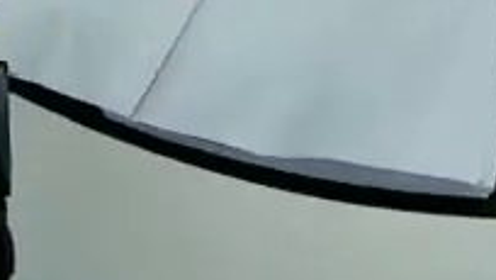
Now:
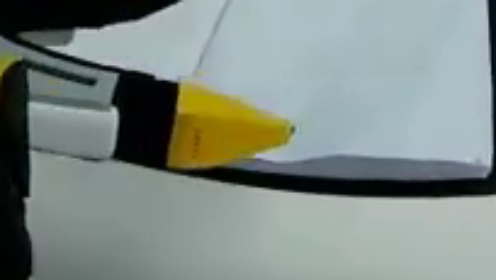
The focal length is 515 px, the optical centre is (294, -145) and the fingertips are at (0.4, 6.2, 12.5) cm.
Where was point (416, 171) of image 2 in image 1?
[414, 184]
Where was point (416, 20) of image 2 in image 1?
[429, 4]
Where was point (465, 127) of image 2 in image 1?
[468, 145]
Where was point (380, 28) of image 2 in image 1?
[389, 8]
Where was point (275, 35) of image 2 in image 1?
[274, 1]
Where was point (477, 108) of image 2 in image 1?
[485, 119]
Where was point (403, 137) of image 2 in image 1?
[403, 146]
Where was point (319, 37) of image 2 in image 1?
[322, 10]
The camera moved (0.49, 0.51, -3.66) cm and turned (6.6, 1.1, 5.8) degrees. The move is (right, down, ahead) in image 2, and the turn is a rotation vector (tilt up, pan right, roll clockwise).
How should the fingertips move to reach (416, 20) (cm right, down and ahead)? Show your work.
In image 1: (429, 4)
Lens distortion: too large to triangulate
Estimated depth ~ 30.3 cm
Right of the camera ~ 7.6 cm
Down from the camera ~ 10.3 cm
From the fingertips = (right, down, depth) - fingertips = (7.6, 10.3, 30.3) - (0.4, 6.2, 12.5) = (7.2, 4.1, 17.8) cm
Would the fingertips close on that exact spot? no
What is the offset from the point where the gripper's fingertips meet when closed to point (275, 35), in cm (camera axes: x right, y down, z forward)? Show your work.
In image 1: (274, 1)
Lens distortion: too large to triangulate
Estimated depth ~ 32.7 cm
Right of the camera ~ -1.2 cm
Down from the camera ~ 11.9 cm
From the fingertips = (right, down, depth) - fingertips = (-1.2, 11.9, 32.7) - (0.4, 6.2, 12.5) = (-1.6, 5.7, 20.2) cm
Would the fingertips close on that exact spot? no
